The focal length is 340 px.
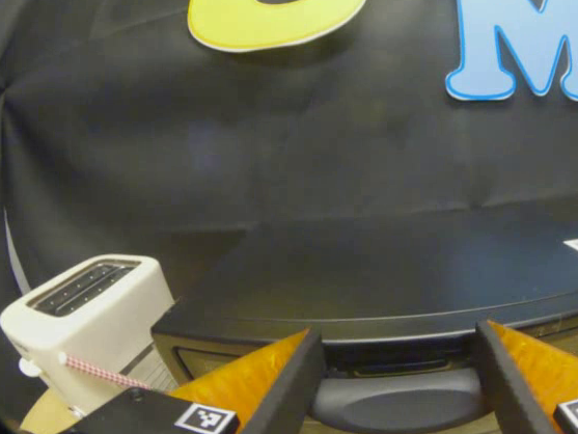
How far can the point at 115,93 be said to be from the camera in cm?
49.5

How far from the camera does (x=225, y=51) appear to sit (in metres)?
0.442

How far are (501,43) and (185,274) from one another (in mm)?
656

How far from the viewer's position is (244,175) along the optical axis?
0.478m

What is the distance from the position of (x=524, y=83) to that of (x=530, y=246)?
32.8 centimetres

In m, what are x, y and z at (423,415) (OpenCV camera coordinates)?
(0.046, 0.096, 0.107)

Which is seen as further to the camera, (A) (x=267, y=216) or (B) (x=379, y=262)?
(A) (x=267, y=216)

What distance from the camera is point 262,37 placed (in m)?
0.425

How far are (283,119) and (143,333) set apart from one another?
0.358 meters

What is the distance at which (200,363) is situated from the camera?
0.181m

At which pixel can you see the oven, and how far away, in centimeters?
[429,294], 18.1 centimeters

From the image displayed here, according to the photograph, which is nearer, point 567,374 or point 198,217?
point 567,374

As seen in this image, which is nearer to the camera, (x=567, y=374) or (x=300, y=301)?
(x=567, y=374)

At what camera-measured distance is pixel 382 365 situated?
150mm

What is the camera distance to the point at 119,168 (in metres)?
0.522

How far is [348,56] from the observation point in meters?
0.414

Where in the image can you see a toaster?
(85,314)

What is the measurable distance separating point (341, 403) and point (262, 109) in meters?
0.428

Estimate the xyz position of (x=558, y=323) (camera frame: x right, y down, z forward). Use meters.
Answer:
(0.132, 0.070, 0.122)
